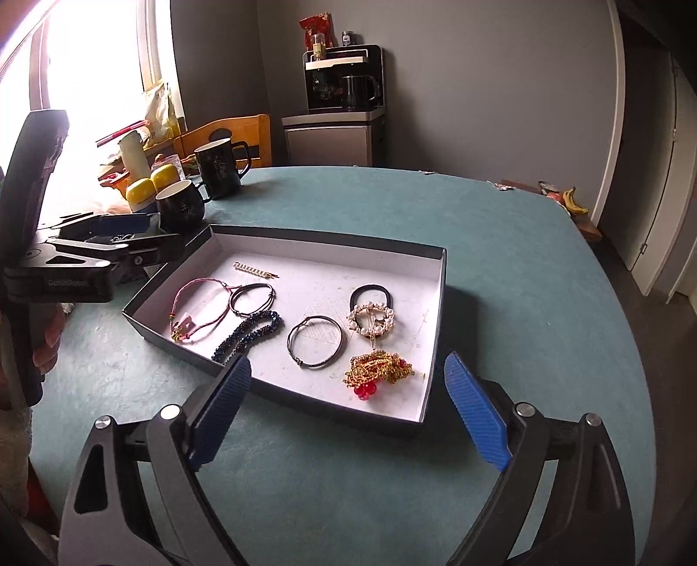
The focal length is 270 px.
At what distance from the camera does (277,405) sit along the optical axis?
0.592 feet

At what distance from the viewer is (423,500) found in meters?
0.12

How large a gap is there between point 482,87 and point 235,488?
149.5 centimetres

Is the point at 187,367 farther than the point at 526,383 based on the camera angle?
Yes

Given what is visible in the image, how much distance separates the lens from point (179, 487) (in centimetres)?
4.0

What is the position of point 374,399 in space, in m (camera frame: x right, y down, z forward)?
(0.021, 0.081, 0.178)

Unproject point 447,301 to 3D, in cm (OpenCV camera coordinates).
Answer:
(9.8, 1.5, 24.4)

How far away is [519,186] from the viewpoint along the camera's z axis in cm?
109.2

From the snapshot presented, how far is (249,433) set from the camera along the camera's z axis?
16.3 cm

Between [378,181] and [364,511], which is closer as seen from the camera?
[364,511]

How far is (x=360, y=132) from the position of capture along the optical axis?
0.94 meters

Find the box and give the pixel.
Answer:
(425,383)

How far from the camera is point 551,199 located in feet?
1.38

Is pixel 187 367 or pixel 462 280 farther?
pixel 462 280

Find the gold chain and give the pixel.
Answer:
[379,368]

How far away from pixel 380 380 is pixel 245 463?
116 millimetres

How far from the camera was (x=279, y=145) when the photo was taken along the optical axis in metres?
1.26

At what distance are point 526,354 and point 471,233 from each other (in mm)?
192

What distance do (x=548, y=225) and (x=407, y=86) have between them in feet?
3.61
